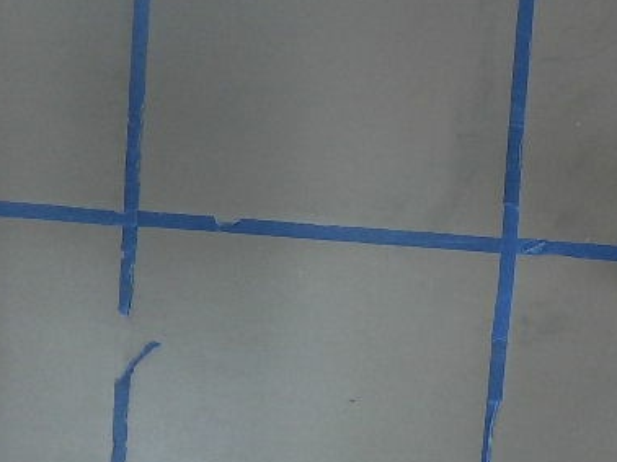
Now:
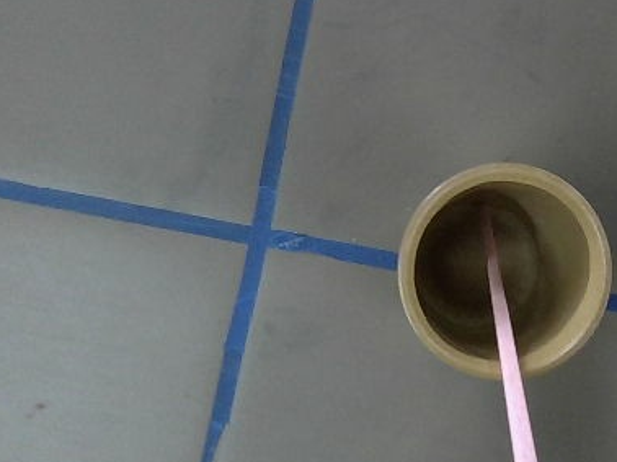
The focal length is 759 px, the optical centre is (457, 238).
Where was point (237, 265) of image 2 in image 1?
[493, 271]
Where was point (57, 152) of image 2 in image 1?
[338, 196]
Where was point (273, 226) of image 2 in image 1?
[519, 235]
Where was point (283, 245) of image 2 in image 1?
[529, 251]
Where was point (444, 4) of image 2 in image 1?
out of view
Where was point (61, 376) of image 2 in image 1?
[364, 375]
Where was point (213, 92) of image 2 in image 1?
[457, 130]
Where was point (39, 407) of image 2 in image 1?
[350, 401]
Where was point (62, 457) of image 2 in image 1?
[373, 439]
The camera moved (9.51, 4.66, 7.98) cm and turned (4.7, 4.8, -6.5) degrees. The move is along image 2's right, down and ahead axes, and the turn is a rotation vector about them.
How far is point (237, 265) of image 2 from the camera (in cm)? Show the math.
Match in image 1: (493, 271)
Lens distortion: small
Without the rotation = (493, 271) rotated by (-4.7, -4.8, 6.5) degrees = (422, 334)
Shift in x = 422 - 237 = 185 px
Pixels from centre = 422 - 457 = -35 px
Depth = (focal length × move right - pixels from centre × move ahead) / shift = (759 × 9.51 - (-35) × 7.98) / 185 = (7218.09 - (-279.3)) / 185 = 7497.39 / 185 = 40.5 cm
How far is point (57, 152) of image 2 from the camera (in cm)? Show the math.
Match in image 1: (338, 196)
Lens distortion: small
Without the rotation = (338, 196) rotated by (-4.7, -4.8, 6.5) degrees = (274, 241)
Shift in x = 274 - 57 = 217 px
Pixels from centre = 274 - 457 = -183 px
Depth = (focal length × move right - pixels from centre × move ahead) / shift = (759 × 9.51 - (-183) × 7.98) / 217 = (7218.09 - (-1460.34)) / 217 = 8678.43 / 217 = 40.0 cm
